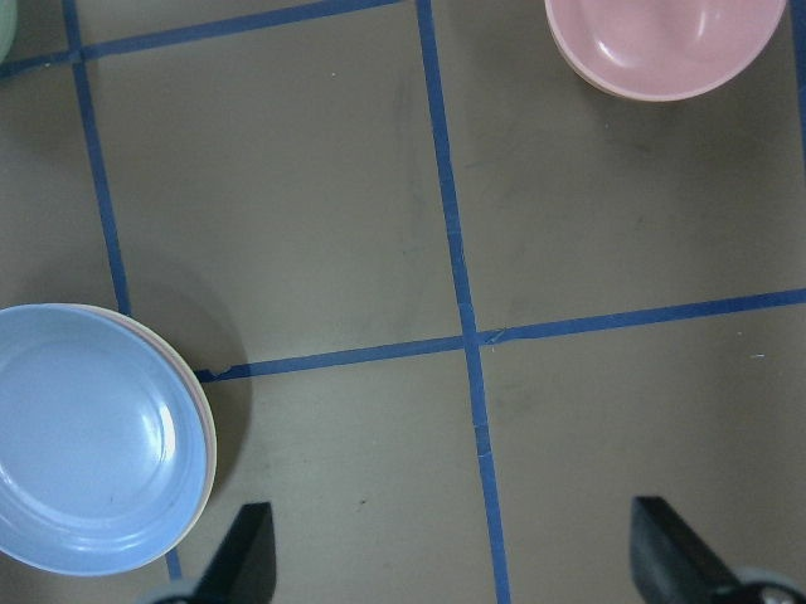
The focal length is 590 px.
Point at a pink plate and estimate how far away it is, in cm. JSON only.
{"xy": [639, 49], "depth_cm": 37.7}
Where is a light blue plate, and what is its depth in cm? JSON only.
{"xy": [105, 459], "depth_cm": 43.5}
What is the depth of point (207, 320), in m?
0.425
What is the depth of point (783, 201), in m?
0.389
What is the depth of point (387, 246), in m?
0.410
